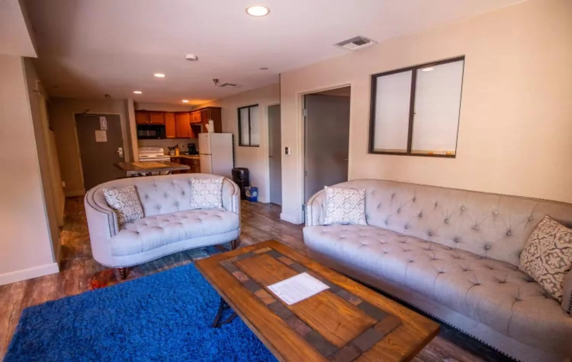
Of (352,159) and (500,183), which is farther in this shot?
(352,159)

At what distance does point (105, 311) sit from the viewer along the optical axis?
6.97ft

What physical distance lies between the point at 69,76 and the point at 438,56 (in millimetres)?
4875

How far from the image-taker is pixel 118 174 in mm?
7027

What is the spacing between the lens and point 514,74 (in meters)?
2.02

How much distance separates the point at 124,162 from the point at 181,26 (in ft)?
16.9

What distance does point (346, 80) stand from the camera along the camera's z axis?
321cm

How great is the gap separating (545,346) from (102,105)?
8166 mm

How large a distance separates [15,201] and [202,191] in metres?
1.72

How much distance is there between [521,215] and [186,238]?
2882mm

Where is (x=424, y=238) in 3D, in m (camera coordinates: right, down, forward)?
(1.19, 0.49, 2.34)

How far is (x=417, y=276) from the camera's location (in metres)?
1.80

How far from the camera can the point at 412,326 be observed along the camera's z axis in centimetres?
123

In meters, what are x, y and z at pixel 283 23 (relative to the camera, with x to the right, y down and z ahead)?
(-0.02, -1.31, 2.25)

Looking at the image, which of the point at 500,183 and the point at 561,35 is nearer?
the point at 561,35

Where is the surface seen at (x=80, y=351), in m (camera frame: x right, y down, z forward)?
(-1.31, 1.09, 1.73)

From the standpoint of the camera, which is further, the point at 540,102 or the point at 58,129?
the point at 58,129

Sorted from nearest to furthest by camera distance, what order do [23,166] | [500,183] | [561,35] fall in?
[561,35] → [500,183] → [23,166]

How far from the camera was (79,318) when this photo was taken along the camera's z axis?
2.05 metres

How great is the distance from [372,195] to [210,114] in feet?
16.5

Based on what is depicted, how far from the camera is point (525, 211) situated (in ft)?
6.23

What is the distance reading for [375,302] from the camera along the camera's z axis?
141cm

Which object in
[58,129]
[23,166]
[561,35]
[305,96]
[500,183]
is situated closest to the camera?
[561,35]
